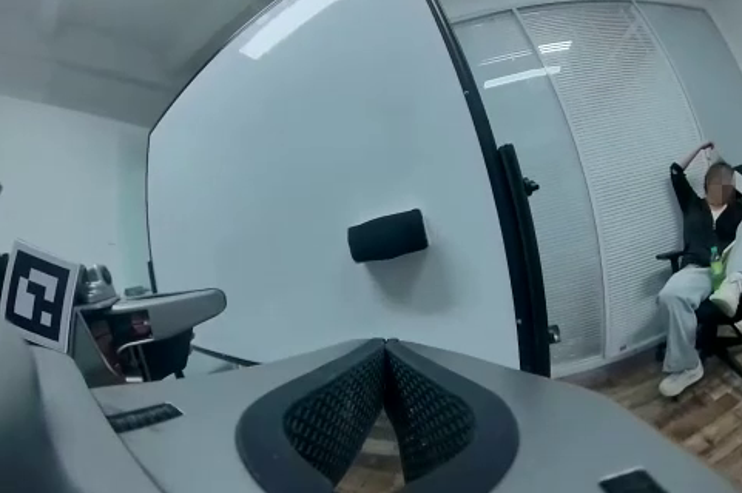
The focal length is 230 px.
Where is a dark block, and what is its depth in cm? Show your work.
Location: (389, 236)
Edges: (348, 246), (425, 228)
Span in the image = sqrt((425 - 348)^2 + (246 - 228)^2) = 79 px
Real span: about 10.4 cm
Depth = focal length * real span / span in the image = 230 * 10.4 / 79 = 30.3 cm
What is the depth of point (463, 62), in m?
0.29
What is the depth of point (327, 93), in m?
0.37
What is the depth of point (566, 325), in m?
1.07
